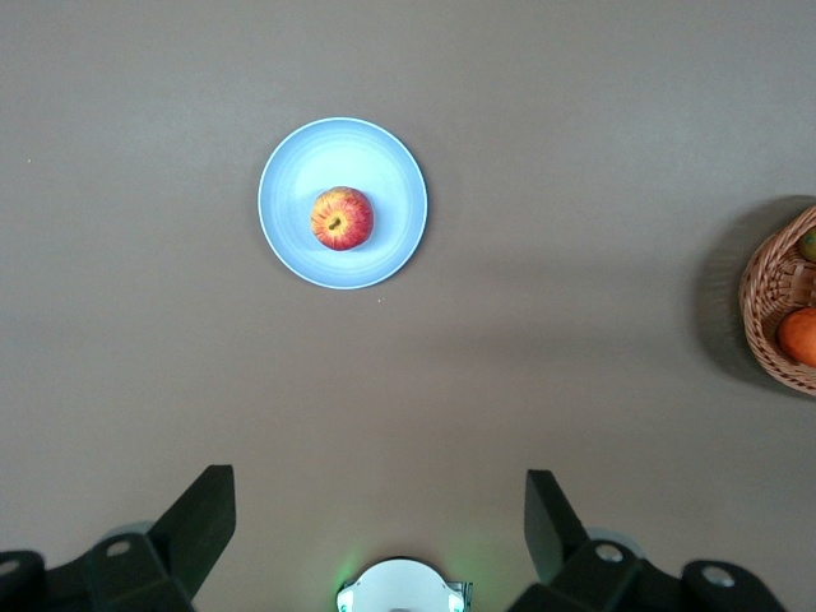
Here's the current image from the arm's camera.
In the gripper frame, what is the left/right and up/down move toward the apple at x=341, y=211?
Left by 6.9 cm and up by 13.9 cm.

how far forward must the claw go to be level with the apple at x=341, y=211
About 39.5 cm.

